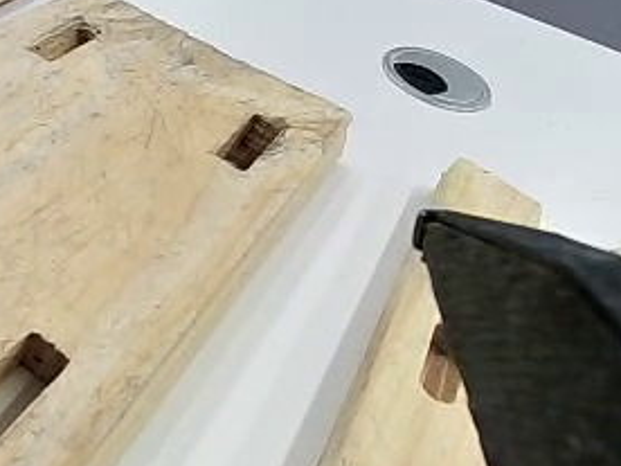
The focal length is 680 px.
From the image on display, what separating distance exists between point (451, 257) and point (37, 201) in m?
0.14

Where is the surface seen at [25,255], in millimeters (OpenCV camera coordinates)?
(-78, 7, 180)

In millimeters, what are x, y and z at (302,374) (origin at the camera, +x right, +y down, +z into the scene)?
(-3, 44, 220)

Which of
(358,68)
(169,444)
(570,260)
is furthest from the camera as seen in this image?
(358,68)

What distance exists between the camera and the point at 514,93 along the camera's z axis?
1.318ft

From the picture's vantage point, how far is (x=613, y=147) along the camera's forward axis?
1.283ft

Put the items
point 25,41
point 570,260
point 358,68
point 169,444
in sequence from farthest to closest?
1. point 358,68
2. point 25,41
3. point 169,444
4. point 570,260

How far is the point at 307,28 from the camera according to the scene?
0.39m

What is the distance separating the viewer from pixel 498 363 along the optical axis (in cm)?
8.6

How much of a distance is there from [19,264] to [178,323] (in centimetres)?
4.7

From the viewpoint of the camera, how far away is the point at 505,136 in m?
0.37

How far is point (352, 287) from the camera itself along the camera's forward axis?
0.25m

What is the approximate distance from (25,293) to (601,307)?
5.60 inches

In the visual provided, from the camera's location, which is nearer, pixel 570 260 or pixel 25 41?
pixel 570 260

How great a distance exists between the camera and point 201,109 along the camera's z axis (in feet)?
0.84

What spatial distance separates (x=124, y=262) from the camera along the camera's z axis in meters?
0.19

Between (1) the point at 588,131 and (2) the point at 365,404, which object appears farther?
(1) the point at 588,131

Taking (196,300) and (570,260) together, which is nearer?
(570,260)

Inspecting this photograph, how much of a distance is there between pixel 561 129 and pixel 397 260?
0.530 ft

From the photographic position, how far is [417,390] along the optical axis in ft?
0.67

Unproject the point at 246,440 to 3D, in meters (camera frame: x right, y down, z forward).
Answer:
(-0.018, 0.058, 0.196)

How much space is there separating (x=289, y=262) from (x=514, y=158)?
5.94 inches

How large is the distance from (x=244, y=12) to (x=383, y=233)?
169mm
